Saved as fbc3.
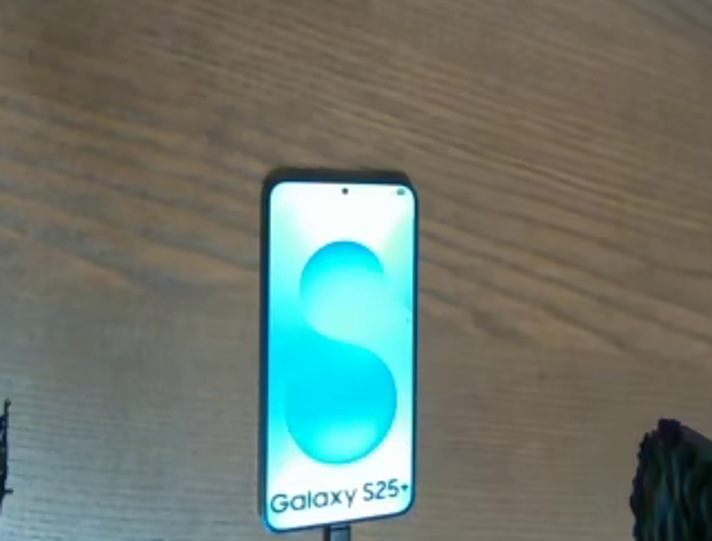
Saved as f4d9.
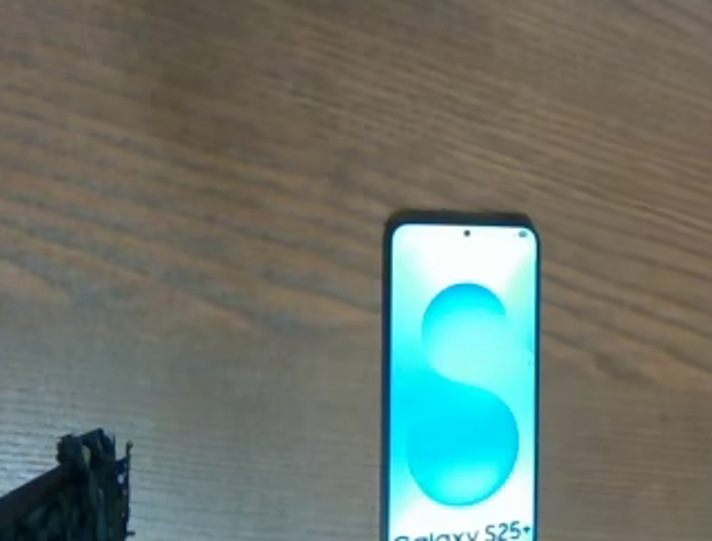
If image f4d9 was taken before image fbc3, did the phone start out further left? no
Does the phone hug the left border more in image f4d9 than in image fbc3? no
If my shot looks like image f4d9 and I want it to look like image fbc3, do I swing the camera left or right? right
